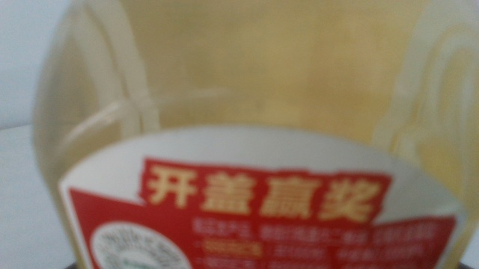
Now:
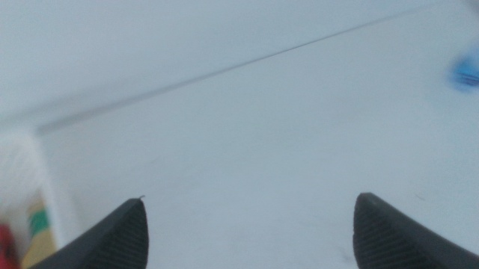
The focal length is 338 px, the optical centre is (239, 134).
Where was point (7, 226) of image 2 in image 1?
out of view
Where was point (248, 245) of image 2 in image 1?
out of view
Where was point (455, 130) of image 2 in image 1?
out of view
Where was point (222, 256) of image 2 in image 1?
out of view
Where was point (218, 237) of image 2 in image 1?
out of view
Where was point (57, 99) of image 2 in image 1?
out of view
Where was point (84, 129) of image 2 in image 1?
out of view
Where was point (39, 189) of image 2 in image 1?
out of view
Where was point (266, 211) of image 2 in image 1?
out of view
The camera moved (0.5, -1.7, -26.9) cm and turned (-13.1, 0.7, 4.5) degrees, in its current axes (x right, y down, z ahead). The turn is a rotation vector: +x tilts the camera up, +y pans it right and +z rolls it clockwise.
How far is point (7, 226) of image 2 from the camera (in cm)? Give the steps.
In image 1: out of view, so can't triangulate
Depth by eye ≈ 45.4 cm
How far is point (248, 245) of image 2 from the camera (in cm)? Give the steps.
In image 1: out of view, so can't triangulate
Depth by eye ≈ 47.2 cm
